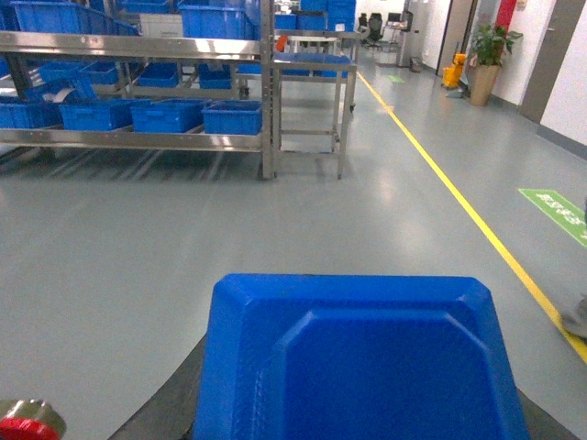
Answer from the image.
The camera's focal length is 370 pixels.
the point at 448,318/the point at 36,419 farther from lens:
the point at 36,419
depth to the point at 116,133:
7.5 feet
3D dist the point at 36,419 to the point at 240,14:
7.0 feet
the point at 37,124 z distance from camera:
7.6 feet
